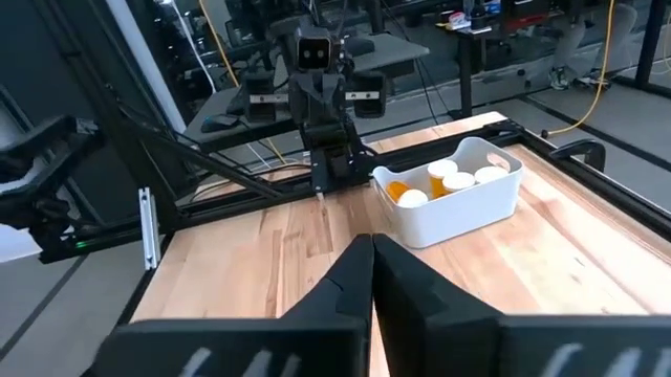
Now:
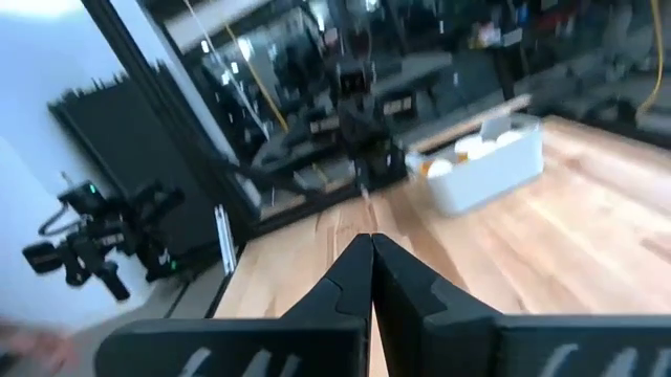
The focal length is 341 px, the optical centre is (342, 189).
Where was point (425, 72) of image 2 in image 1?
[398, 59]
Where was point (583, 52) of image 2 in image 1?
[536, 56]
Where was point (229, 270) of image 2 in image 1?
[151, 264]
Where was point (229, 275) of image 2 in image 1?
[151, 270]
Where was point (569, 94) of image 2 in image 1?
[518, 96]
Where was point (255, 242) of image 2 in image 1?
[185, 233]
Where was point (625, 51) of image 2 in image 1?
[572, 64]
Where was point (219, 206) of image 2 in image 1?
[145, 189]
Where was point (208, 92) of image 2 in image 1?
[143, 15]
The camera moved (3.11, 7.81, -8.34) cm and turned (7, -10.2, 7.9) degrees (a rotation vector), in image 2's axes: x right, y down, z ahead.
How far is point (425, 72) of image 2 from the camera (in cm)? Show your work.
Same point in image 1: (398, 59)
Lens distortion: small
With the camera's turn undone = (398, 59) rotated by (-7, 10.2, -7.9) degrees = (443, 90)
Parallax in x = 443 − 425 = 18 px
Pixels from centre = 443 − 342 = 101 px
Depth = (focal length × move right − pixels from centre × move ahead) ÷ parallax = (341 × 3.11 − 101 × (-8.34)) ÷ 18 = (1060.51 − (-842.34)) ÷ 18 = 1902.85 ÷ 18 = 105.7 cm
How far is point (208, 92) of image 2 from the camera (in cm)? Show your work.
Same point in image 1: (143, 15)
Lens distortion: small
With the camera's turn undone = (143, 15) rotated by (-7, 10.2, -7.9) degrees = (208, 97)
Parallax in y = 97 − 92 = 5 px, too small to triangulate
Depth ≈ 345.7 cm
